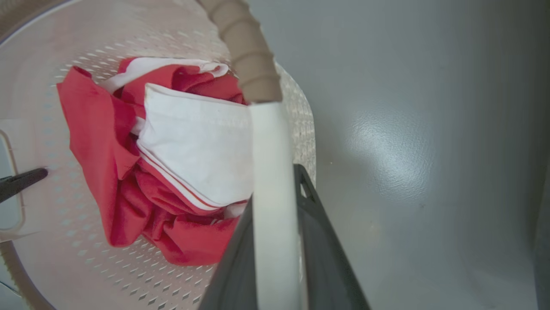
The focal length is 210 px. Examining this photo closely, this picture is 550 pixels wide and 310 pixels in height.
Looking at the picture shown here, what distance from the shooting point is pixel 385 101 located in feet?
0.614

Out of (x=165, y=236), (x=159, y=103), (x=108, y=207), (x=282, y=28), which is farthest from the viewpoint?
(x=282, y=28)

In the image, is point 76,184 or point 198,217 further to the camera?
point 76,184

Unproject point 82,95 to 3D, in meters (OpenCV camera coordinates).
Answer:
(-0.139, -0.043, 0.147)

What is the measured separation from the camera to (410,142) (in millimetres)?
183

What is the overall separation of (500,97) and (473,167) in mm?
58

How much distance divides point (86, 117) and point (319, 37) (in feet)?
0.682

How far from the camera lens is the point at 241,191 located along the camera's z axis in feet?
0.519

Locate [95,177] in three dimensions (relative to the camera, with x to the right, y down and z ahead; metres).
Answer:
(-0.138, 0.017, 0.159)

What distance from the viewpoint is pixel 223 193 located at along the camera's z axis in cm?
15.7

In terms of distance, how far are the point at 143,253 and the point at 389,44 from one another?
305 mm

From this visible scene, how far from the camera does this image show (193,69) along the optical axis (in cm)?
14.6

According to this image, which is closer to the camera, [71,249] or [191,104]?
[191,104]

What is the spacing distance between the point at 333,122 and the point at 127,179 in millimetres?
184

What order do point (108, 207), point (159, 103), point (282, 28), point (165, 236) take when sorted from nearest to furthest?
point (159, 103) < point (108, 207) < point (165, 236) < point (282, 28)

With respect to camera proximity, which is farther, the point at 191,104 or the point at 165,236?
the point at 165,236

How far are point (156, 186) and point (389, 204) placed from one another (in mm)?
201

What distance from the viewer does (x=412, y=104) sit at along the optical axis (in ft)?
0.591

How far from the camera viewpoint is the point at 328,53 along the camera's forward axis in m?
0.200

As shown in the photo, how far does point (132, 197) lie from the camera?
16.1cm

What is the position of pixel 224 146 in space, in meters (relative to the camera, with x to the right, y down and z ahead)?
(-0.034, -0.006, 0.145)

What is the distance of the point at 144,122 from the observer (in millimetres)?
145

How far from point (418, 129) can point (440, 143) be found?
0.021 meters
